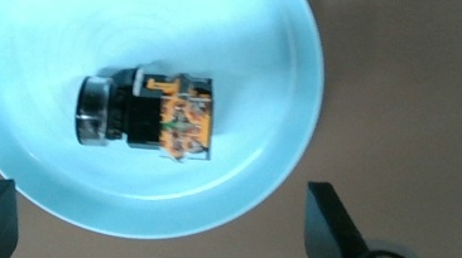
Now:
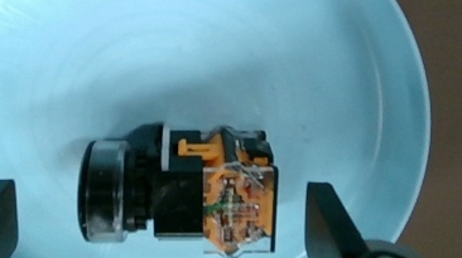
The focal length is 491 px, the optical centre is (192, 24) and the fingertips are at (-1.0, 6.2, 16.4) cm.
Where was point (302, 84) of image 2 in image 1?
[239, 45]
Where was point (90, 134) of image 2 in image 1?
[86, 72]
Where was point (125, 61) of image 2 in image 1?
[114, 21]
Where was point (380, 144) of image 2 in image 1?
[293, 89]
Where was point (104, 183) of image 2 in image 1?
[94, 103]
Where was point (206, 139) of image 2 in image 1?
[169, 80]
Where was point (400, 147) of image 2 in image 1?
[305, 92]
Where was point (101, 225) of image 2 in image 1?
[90, 132]
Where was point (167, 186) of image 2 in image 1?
[136, 107]
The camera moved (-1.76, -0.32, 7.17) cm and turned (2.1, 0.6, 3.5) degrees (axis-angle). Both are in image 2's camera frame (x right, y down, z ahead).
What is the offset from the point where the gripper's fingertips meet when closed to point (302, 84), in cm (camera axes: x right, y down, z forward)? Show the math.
In image 1: (239, 45)
Lens distortion: small
Corrected for the turn = (239, 45) rotated by (-2.1, -0.6, -3.5) degrees = (236, 60)
Disparity in x = 236 − 302 = -66 px
Pixels from centre = 236 − 192 = 44 px
Depth = (focal length × move right − pixels from centre × move ahead) / disparity = (491 × (-1.76) − 44 × 7.17) / (-66) = (-864.16 − 315.48) / (-66) = -1179.64 / (-66) = 17.9 cm
Right of the camera = (x − centre x) × depth / focal length = (302 − 192) × 17.9 / 491 = 4.0 cm
Down from the camera = (y − centre y) × depth / focal length = (84 − 24) × 17.9 / 491 = 2.2 cm
From the fingertips = (right, down, depth) − fingertips = (4.0, 2.2, 17.9) − (-1.0, 6.2, 16.4) = (5.0, -4.0, 1.5) cm
Between the fingers? no
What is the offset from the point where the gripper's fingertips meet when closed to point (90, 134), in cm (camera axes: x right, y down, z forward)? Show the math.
In image 1: (86, 72)
Lens distortion: small
Corrected for the turn = (86, 72) rotated by (-2.1, -0.6, -3.5) degrees = (84, 97)
Disparity in y = 97 − 134 = -37 px
Pixels from centre = 97 − 24 = 73 px
Depth = (focal length × move down − pixels from centre × move ahead) / disparity = (491 × (-0.32) − 73 × 7.17) / (-37) = (-157.12 − 523.41) / (-37) = -680.53 / (-37) = 18.4 cm
Right of the camera = (x − centre x) × depth / focal length = (90 − 192) × 18.4 / 491 = -3.8 cm
Down from the camera = (y − centre y) × depth / focal length = (134 − 24) × 18.4 / 491 = 4.1 cm
From the fingertips = (right, down, depth) − fingertips = (-3.8, 4.1, 18.4) − (-1.0, 6.2, 16.4) = (-2.8, -2.1, 2.0) cm
Between the fingers? no
